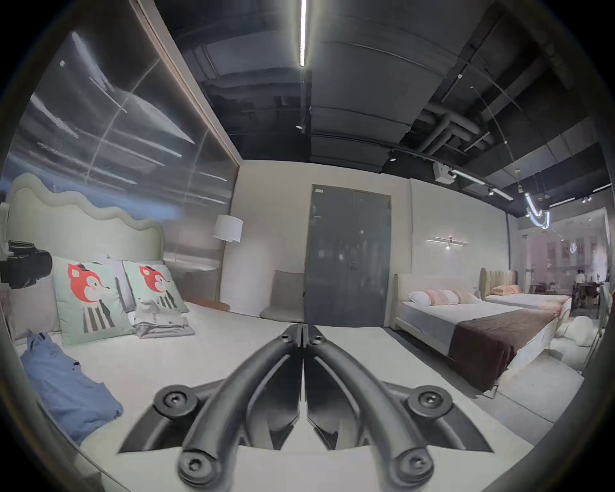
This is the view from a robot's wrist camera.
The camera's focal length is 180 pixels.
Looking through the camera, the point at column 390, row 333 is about 8.2 ft away.
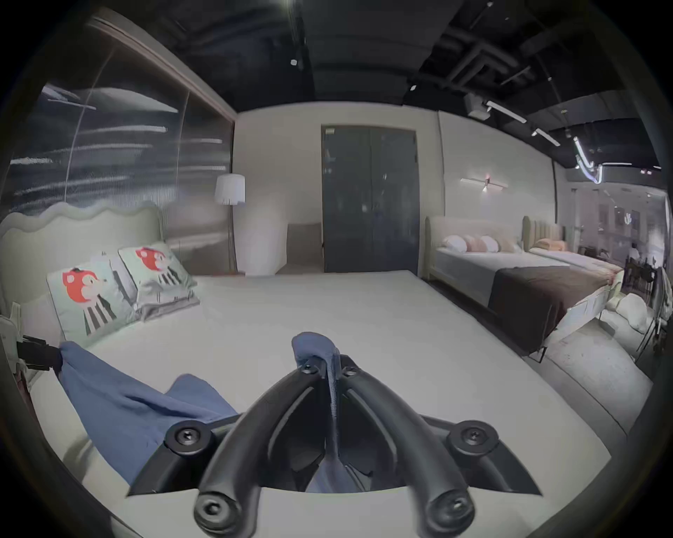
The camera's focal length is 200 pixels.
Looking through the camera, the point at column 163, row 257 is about 3.1 ft away.
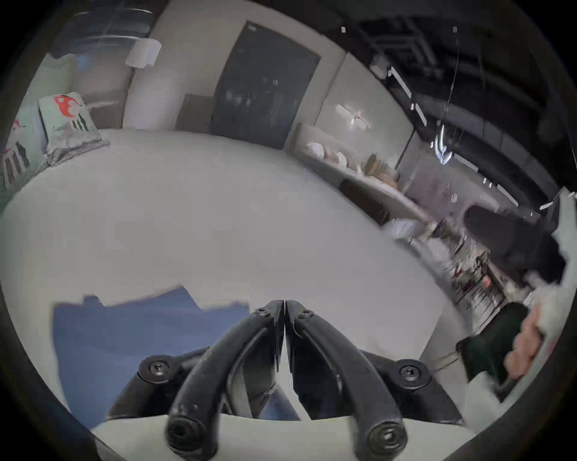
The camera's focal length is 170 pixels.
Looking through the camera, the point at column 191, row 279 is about 0.6 ft away.
